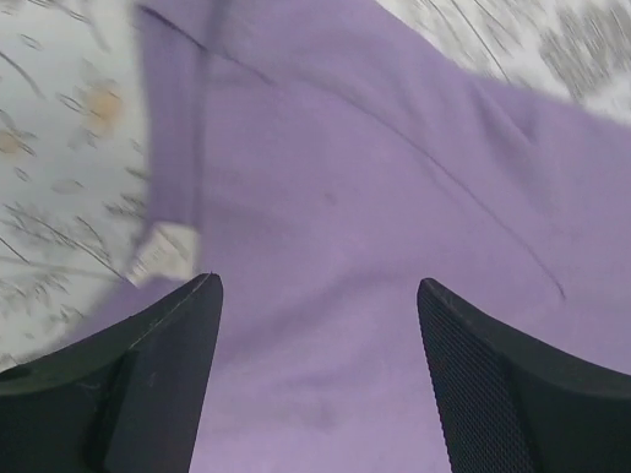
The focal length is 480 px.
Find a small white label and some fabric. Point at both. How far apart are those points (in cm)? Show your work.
Small white label: pixel (170, 253), depth ≈ 22.3 cm
Fabric: pixel (369, 169), depth ≈ 24.1 cm
Gap in the image plane ≈ 10.3 cm
Depth gap = 24.1 - 22.3 = 1.8 cm
Total distance = √(gap in the image plane² + depth gap²) = √(10.3² + 1.8²) = 10.5 cm
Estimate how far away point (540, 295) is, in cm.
28.1
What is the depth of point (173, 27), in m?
0.21
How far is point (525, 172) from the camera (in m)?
0.26
